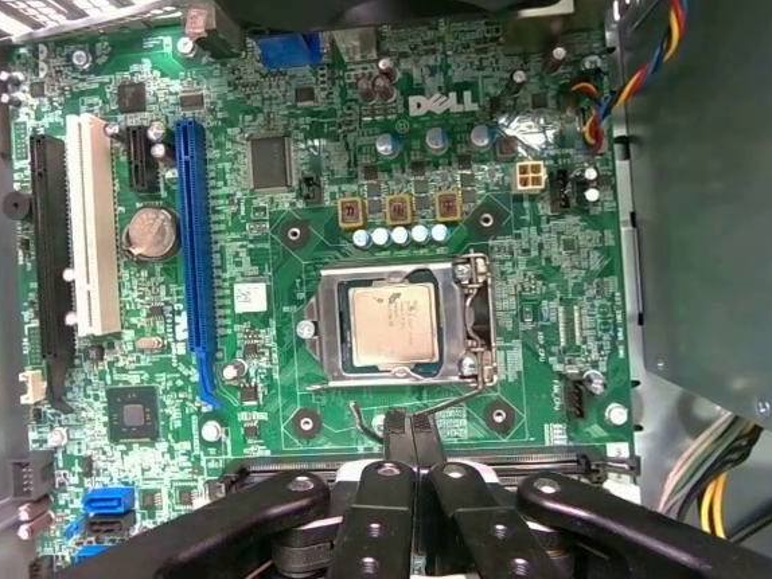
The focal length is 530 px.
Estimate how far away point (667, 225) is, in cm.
18.3
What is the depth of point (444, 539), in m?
0.101
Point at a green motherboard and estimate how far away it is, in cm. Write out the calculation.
Pixel: (422, 199)
Endpoints: (21, 303), (621, 258)
Apparent size = sqrt((621 - 21)^2 + (303 - 258)^2) = 602 px
Actual size ≈ 24.6 cm
Distance from the camera = focal length * actual size / apparent size = 530 * 24.6 / 602 = 21.7 cm
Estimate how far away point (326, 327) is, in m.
0.210
